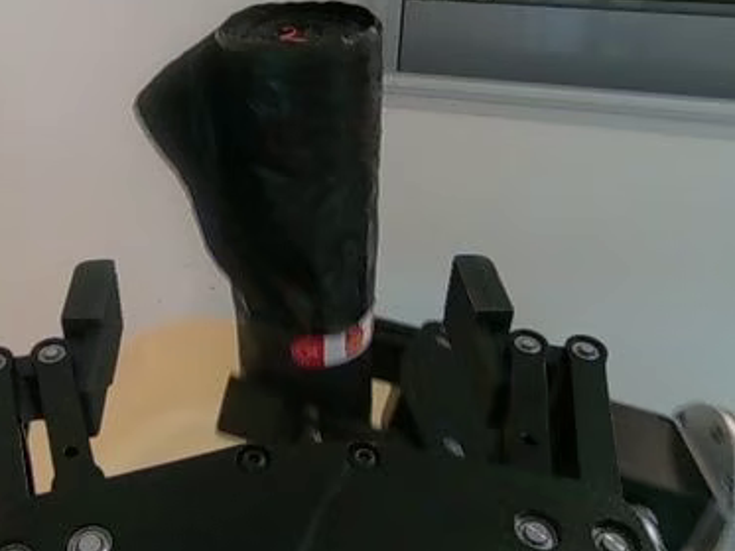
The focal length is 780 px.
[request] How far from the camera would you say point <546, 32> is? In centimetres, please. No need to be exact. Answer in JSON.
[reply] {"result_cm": 89}
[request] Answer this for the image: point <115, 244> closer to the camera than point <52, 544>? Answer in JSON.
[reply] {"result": false}
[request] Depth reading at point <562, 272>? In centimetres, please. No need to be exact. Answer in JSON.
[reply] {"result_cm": 67}
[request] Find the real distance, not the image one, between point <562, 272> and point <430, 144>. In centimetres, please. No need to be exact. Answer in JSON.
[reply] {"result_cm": 15}
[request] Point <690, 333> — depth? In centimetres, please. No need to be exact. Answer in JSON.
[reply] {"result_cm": 67}
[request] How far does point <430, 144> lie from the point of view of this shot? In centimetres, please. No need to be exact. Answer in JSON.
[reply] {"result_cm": 66}
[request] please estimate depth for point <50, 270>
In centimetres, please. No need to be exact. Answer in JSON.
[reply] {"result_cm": 49}
